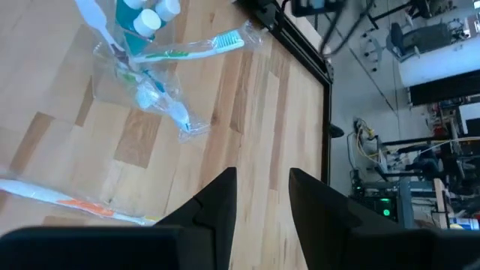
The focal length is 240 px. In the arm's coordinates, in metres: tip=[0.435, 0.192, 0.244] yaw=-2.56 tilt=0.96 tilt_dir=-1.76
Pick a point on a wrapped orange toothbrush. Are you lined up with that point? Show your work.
Wrapped orange toothbrush: at (67, 202)
Where the gripper would land, going straight down: (96, 191)
Offset right in the picture ≈ -0.026 m
Offset up in the picture ≈ -0.013 m
Picture right, in the arm's axes = (cos(yaw), sin(yaw)) = (cos(-2.56), sin(-2.56)) = (-0.836, -0.549)
Picture up, in the arm's axes = (-sin(yaw), cos(yaw)) = (0.549, -0.836)
Move = offset right × picture right + offset up × picture up = -0.026 × (-0.836, -0.549) + (-0.013) × (0.549, -0.836) = (0.015, 0.025) m
New position = tip + move = (0.435, 0.192) + (0.015, 0.025) = (0.450, 0.217) m
Length of the move = √(0.015² + 0.025²) = 0.029 m
Lined up (within 0.02 m)? 0.029 ≥ 0.02, so no
